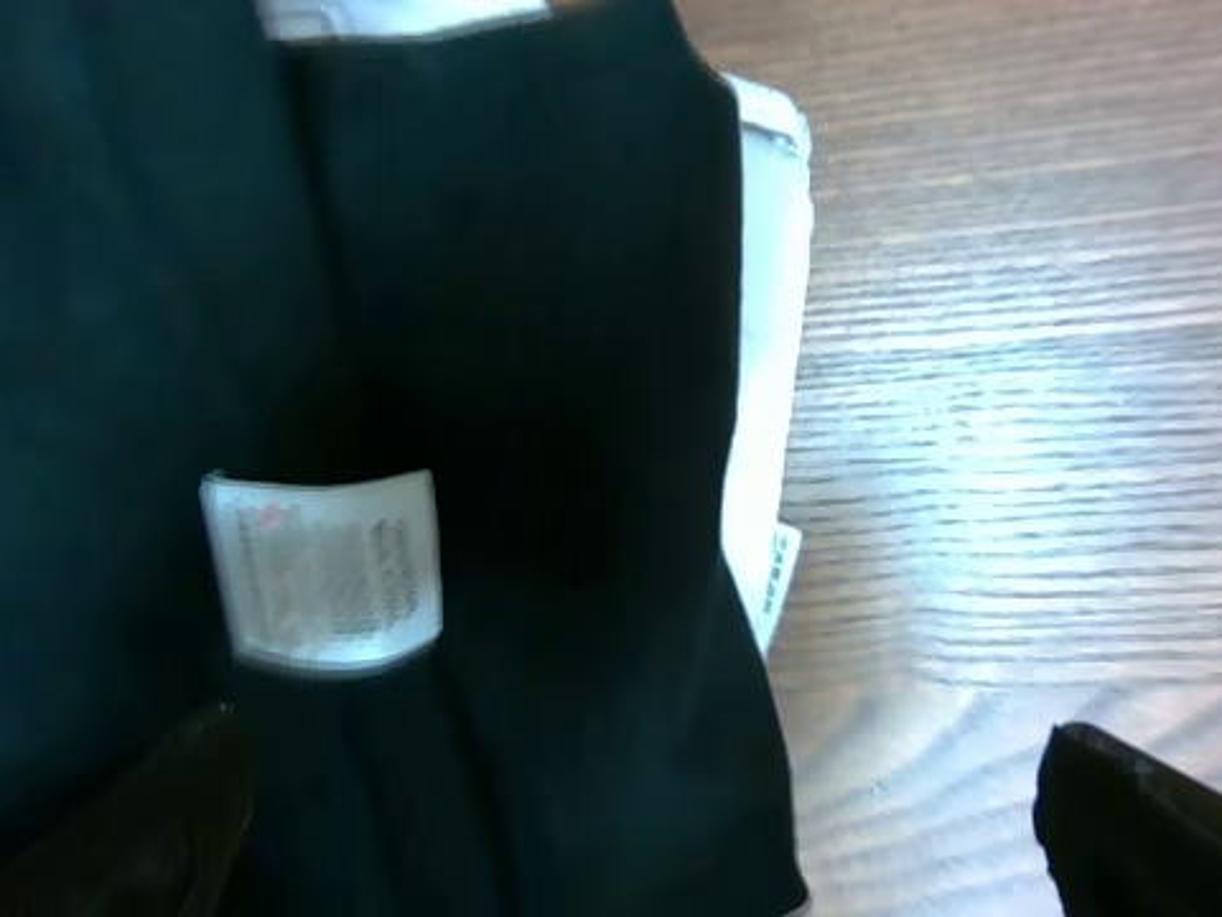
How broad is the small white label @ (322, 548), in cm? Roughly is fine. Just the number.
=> 3
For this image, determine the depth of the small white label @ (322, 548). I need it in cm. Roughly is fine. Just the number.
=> 11
